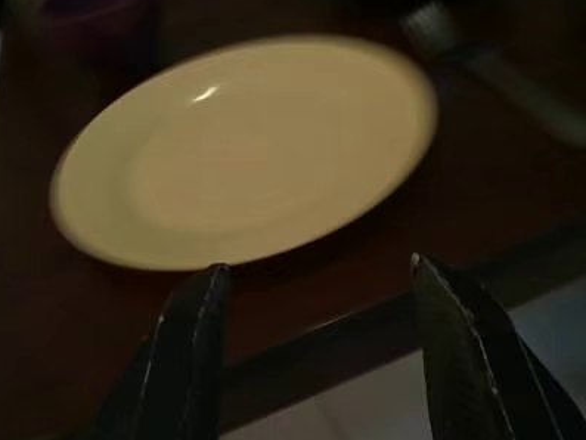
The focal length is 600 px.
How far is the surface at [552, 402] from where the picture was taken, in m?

Approx. 0.073 metres

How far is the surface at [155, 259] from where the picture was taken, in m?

Approx. 0.276 metres

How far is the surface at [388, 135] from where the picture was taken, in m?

Approx. 0.319 metres

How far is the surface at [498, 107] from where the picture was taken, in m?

Approx. 0.332 metres

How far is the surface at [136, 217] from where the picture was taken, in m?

Approx. 0.317 metres

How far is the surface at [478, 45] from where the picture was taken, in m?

Approx. 0.383 metres

